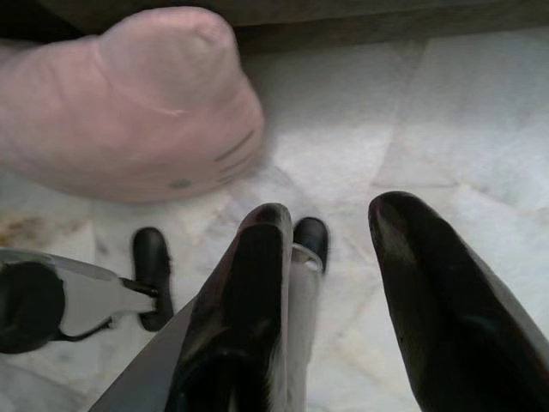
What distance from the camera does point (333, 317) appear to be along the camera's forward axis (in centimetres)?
61.6

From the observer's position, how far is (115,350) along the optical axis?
2.211 ft

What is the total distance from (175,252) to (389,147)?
435 millimetres

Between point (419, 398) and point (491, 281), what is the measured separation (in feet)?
0.10

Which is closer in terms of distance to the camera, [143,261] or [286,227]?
[286,227]

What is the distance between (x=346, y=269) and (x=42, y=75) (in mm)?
514

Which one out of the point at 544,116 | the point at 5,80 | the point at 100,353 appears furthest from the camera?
the point at 100,353

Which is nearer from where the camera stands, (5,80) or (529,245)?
(5,80)

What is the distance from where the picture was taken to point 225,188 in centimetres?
63.7

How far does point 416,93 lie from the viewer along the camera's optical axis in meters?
0.59

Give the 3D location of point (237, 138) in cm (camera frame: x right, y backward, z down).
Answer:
(-5.1, -46.9, -8.4)

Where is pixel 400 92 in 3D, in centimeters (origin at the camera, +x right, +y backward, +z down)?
(21.9, -59.8, -18.8)

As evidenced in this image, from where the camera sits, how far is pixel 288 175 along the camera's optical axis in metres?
0.62

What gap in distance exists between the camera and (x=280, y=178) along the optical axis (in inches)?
24.59

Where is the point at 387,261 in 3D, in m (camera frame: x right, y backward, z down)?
(0.028, -0.086, 0.015)

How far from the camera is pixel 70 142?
1.232 feet

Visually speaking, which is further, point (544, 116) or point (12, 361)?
point (12, 361)

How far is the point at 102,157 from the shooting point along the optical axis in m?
0.40

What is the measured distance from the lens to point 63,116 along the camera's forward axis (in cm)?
35.2

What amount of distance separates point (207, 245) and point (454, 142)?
0.47 m

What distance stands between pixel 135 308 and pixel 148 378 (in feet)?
1.51

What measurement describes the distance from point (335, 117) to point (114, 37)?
0.39 m

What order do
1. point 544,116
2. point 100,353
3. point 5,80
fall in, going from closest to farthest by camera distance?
point 5,80 → point 544,116 → point 100,353
